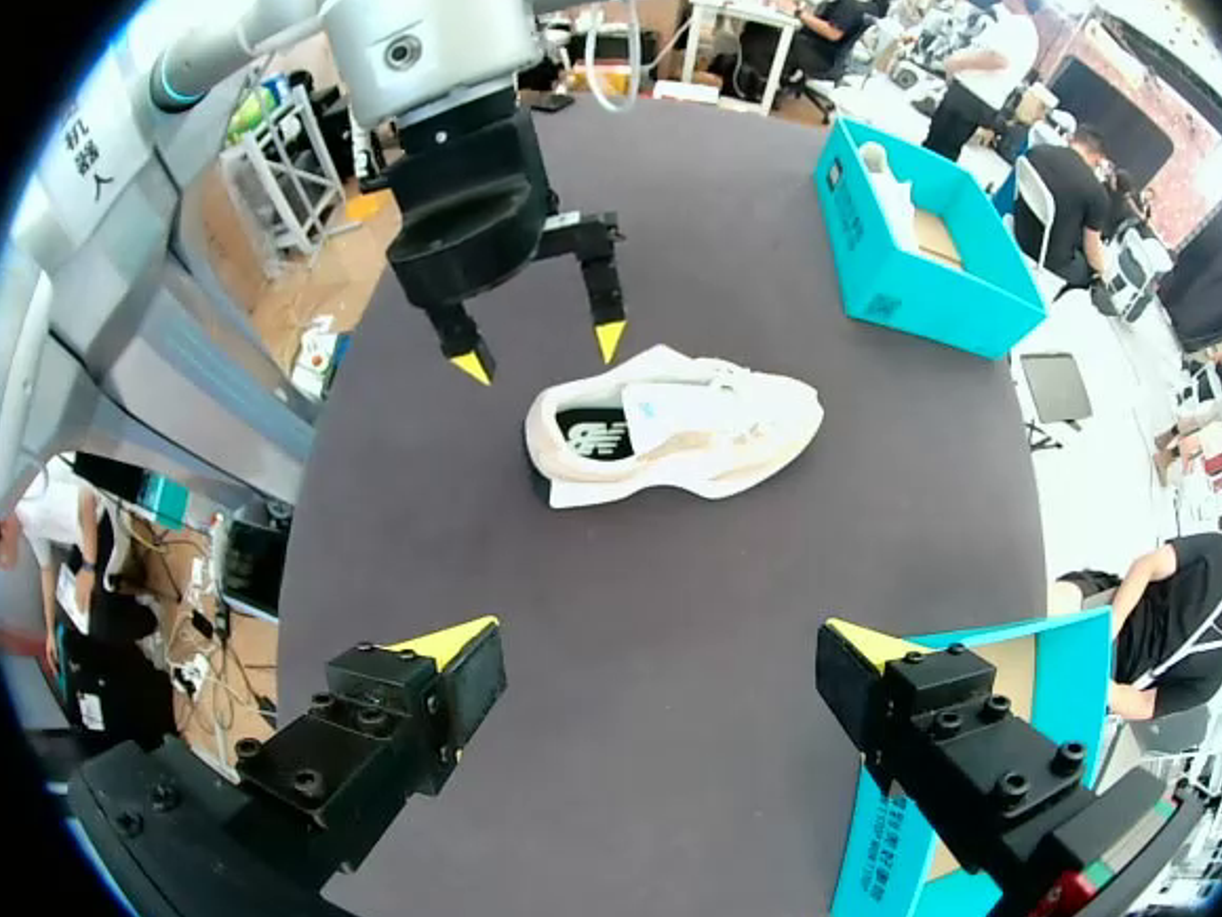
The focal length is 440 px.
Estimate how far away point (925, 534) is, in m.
0.449
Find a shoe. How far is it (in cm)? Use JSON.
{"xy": [685, 428], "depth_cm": 37.1}
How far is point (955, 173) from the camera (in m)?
0.563
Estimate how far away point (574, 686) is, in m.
0.364
